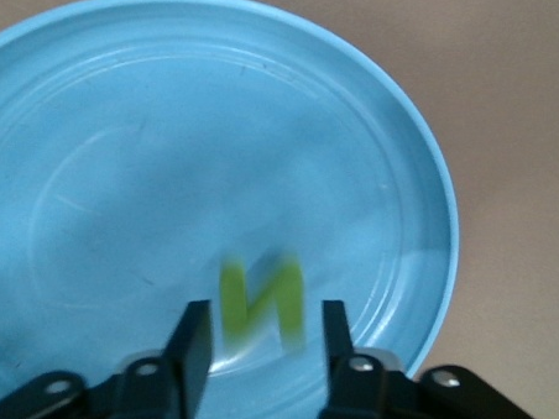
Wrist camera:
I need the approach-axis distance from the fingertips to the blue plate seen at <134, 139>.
0.9 cm.
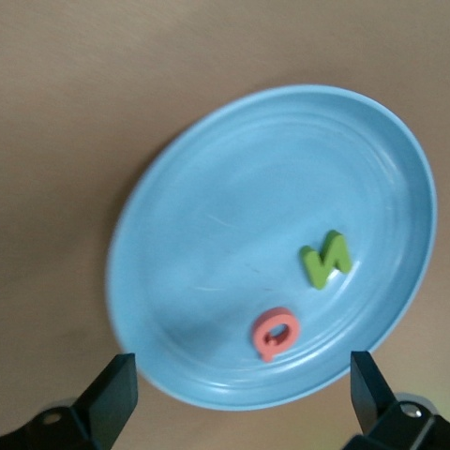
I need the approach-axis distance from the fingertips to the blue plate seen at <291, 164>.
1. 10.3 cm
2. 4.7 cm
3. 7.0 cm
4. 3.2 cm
2.
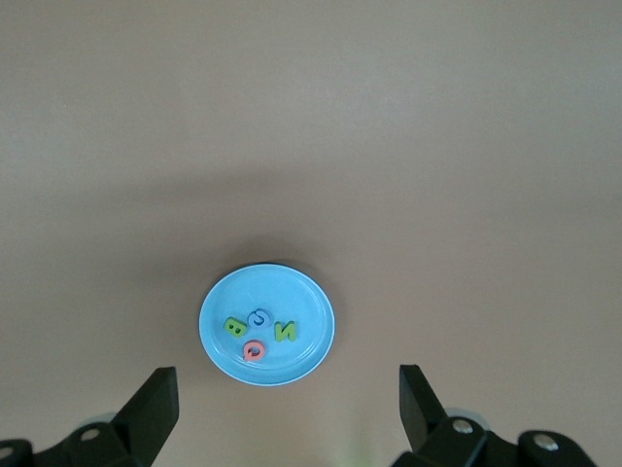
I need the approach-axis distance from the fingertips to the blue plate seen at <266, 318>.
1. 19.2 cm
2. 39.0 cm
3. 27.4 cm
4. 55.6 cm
2.
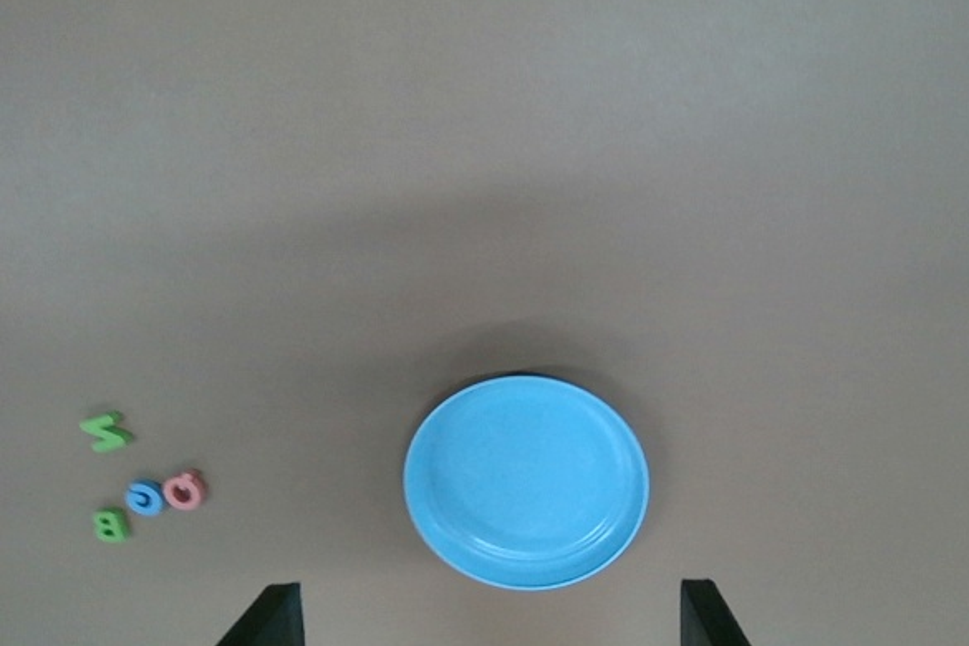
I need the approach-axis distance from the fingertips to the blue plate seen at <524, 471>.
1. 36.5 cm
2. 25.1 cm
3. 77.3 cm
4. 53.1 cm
1.
